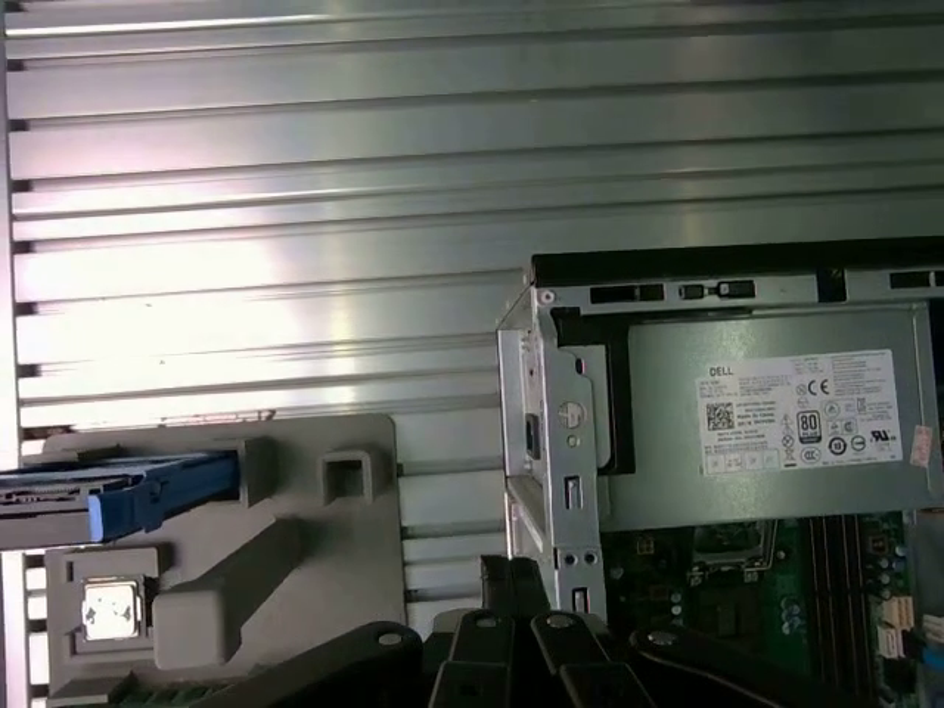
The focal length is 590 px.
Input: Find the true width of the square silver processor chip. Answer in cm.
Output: 3.4 centimetres
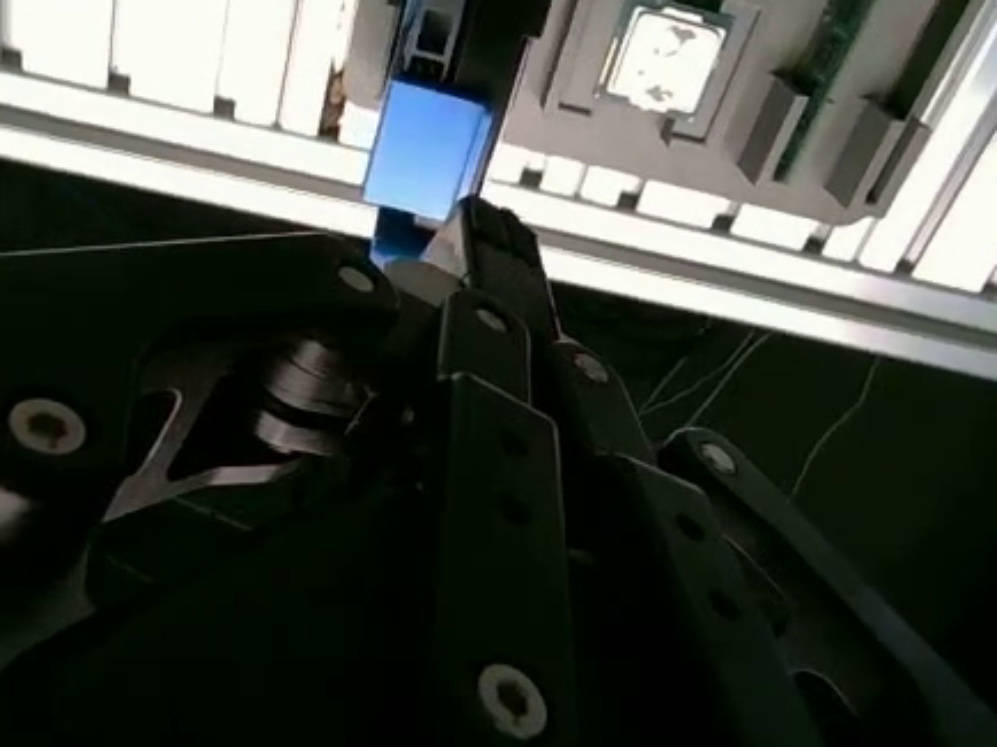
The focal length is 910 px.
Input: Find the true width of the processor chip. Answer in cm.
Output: 3.6 centimetres
